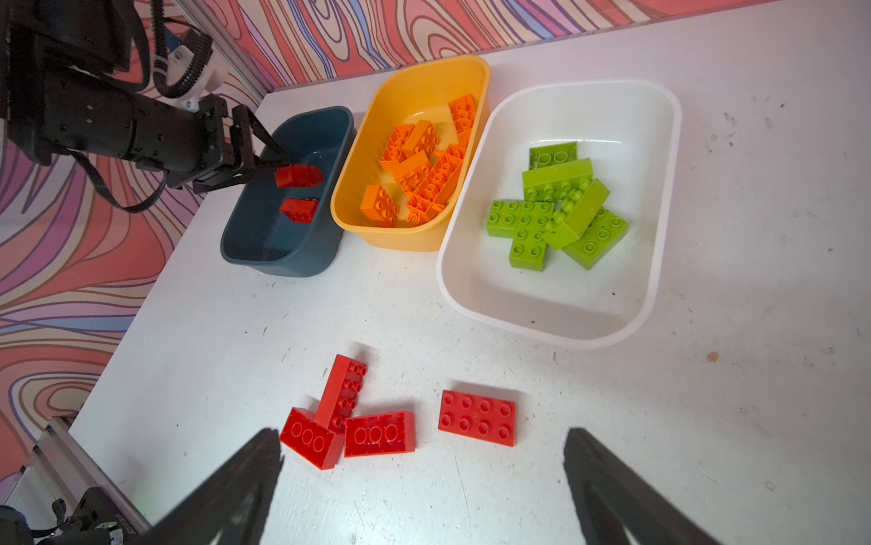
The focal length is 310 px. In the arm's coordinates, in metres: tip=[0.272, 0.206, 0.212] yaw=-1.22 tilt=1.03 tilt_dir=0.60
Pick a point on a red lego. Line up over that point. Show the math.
Red lego: at (476, 417)
Going straight down, the gripper lands at: (504, 448)
Error right in the picture ≈ -0.018 m
Error up in the picture ≈ 0.021 m
Picture right, in the arm's axes = (cos(yaw), sin(yaw)) = (cos(-1.22), sin(-1.22)) = (0.344, -0.939)
Picture up, in the arm's axes = (-sin(yaw), cos(yaw)) = (0.939, 0.344)
Move = error right × picture right + error up × picture up = -0.018 × (0.344, -0.939) + 0.021 × (0.939, 0.344) = (0.014, 0.024) m
Target = tip + move = (0.272, 0.206) + (0.014, 0.024) = (0.286, 0.230) m
Distance to move = √(0.014² + 0.024²) = 0.028 m
Lined up before moving (within 0.02 m)? 0.028 ≥ 0.02, so no
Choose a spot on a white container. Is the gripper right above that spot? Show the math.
White container: at (573, 307)
Going straight down, the gripper lands at: (504, 448)
Error right in the picture ≈ 0.077 m
Error up in the picture ≈ 0.105 m
Picture right, in the arm's axes = (cos(yaw), sin(yaw)) = (cos(-1.22), sin(-1.22)) = (0.344, -0.939)
Picture up, in the arm's axes = (-sin(yaw), cos(yaw)) = (0.939, 0.344)
Move = error right × picture right + error up × picture up = 0.077 × (0.344, -0.939) + 0.105 × (0.939, 0.344) = (0.125, -0.036) m
Target = tip + move = (0.272, 0.206) + (0.125, -0.036) = (0.397, 0.170) m
Distance to move = √(0.125² + (-0.036)²) = 0.130 m
Lined up (within 0.02 m)? 0.130 ≥ 0.02, so no
